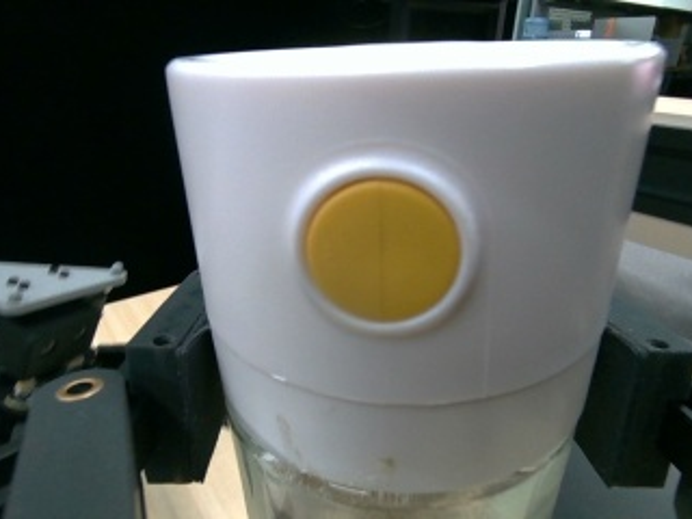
- Quick one: depth of the spot at [459, 483]?
[1] 13.8 centimetres [2] 3.0 centimetres [3] 6.5 centimetres
- [3] 6.5 centimetres
- Let me check the distance from the spot at [150, 357] to the spot at [459, 483].
[1] 13.3 centimetres [2] 4.9 centimetres [3] 8.1 centimetres
- [2] 4.9 centimetres
- i need the depth for the round yellow button @ [381, 251]
[1] 8.3 centimetres [2] 5.1 centimetres
- [2] 5.1 centimetres
- Using depth, how far is the round yellow button @ [381, 251] from the spot at [589, 145]?
[1] 0.3 centimetres [2] 2.5 centimetres [3] 1.2 centimetres [4] 0.6 centimetres
- [2] 2.5 centimetres
- Looking at this photo, what's the depth of the spot at [61, 297]?
[1] 29.8 centimetres [2] 20.2 centimetres
- [2] 20.2 centimetres
